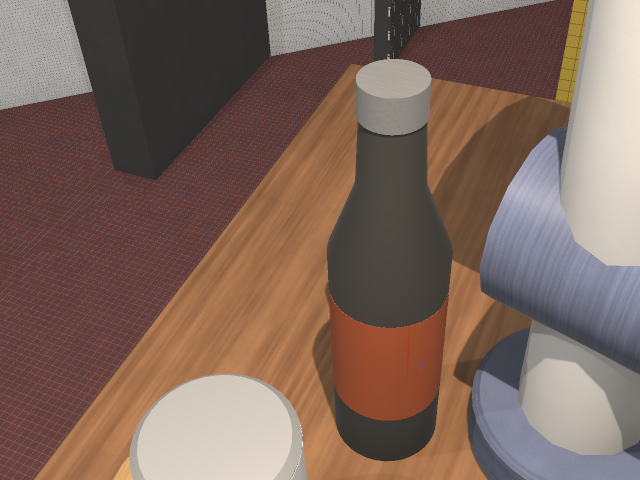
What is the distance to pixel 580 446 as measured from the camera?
0.399 metres

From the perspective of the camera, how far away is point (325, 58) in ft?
8.557

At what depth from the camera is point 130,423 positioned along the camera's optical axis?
1.546 feet

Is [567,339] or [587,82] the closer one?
[587,82]

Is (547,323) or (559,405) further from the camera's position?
(559,405)

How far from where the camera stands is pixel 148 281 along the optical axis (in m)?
1.868

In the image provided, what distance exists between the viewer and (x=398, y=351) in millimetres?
379

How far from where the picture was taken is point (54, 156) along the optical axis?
7.421ft

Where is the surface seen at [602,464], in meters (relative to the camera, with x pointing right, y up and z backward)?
(0.144, -0.115, -0.399)

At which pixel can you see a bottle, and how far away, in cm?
(389, 272), 34.7 cm

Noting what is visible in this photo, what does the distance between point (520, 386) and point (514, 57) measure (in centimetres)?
230.0

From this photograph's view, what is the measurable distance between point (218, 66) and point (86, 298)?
2.791 feet

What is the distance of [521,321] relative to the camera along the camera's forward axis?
1.696ft

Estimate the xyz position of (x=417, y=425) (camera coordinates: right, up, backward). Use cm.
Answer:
(5.3, -10.2, -42.8)

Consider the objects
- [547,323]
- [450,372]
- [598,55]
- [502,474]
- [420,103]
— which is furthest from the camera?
[450,372]

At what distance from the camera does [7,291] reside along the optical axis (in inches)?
73.37

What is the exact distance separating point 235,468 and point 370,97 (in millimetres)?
160

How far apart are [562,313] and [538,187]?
0.055m
